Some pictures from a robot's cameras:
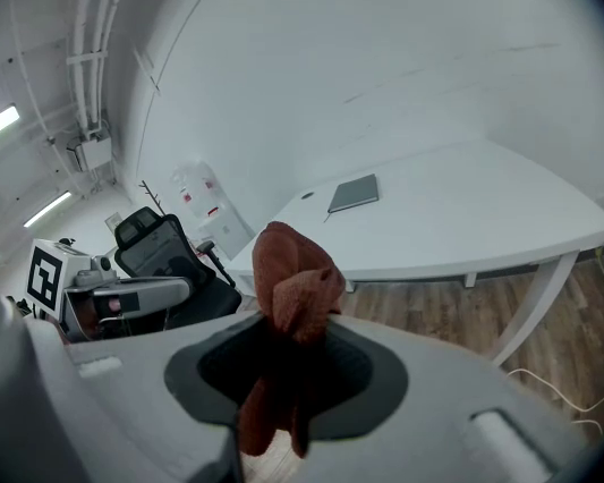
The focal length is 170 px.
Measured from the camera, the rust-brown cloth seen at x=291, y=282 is 99 millimetres away.
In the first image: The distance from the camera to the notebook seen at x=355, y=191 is 566 millimetres.
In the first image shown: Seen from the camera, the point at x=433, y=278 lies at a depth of 256 millimetres.
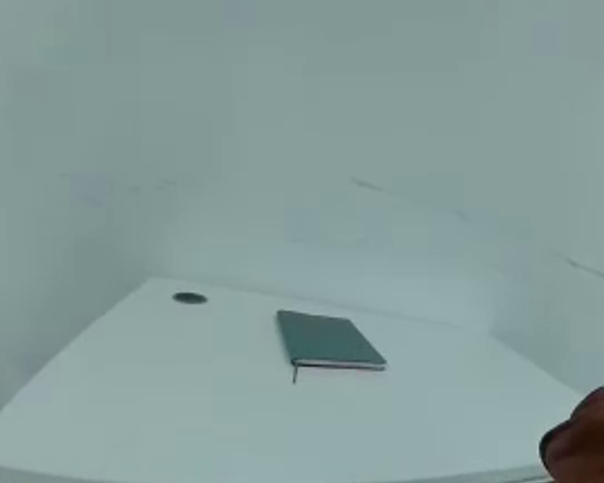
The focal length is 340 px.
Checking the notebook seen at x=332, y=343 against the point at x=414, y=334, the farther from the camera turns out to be the point at x=414, y=334.
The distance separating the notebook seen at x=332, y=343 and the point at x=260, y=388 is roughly 182 millimetres.
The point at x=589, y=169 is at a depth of 899 millimetres.
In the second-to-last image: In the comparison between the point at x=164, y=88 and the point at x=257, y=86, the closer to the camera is the point at x=257, y=86.
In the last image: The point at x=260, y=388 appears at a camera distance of 443 millimetres.
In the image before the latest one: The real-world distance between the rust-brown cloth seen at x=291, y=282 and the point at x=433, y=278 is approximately 279 millimetres.
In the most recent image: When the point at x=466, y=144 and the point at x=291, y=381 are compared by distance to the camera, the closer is the point at x=291, y=381.
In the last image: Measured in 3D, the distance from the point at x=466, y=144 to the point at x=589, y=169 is 489 millimetres.
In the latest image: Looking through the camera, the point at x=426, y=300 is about 914 millimetres away.
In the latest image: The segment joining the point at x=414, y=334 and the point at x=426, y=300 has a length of 180 millimetres.
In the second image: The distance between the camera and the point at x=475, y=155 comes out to 892 millimetres.
